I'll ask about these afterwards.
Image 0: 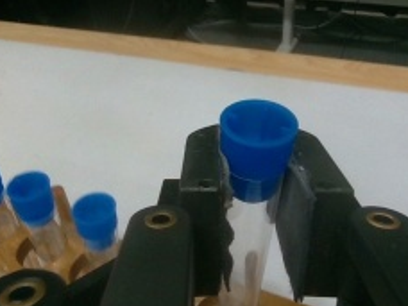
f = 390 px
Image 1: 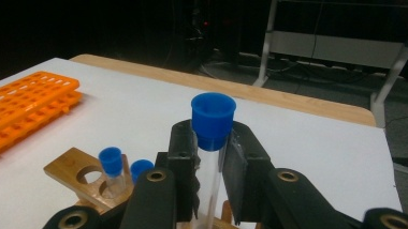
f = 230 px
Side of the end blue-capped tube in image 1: left.
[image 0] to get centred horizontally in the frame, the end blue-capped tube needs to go right.
